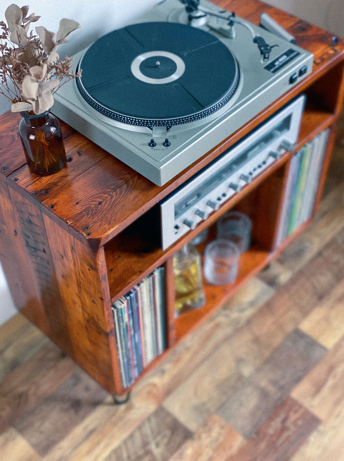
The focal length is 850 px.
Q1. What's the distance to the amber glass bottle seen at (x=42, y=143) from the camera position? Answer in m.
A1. 1.6

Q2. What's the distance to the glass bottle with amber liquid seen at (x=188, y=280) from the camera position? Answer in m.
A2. 2.1

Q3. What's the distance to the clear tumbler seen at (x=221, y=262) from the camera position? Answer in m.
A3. 2.2

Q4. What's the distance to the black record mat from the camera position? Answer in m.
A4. 1.7

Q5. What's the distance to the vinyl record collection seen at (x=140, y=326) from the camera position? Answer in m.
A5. 1.9

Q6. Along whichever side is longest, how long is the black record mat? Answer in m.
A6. 0.3

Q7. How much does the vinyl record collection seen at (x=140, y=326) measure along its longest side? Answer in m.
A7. 0.3

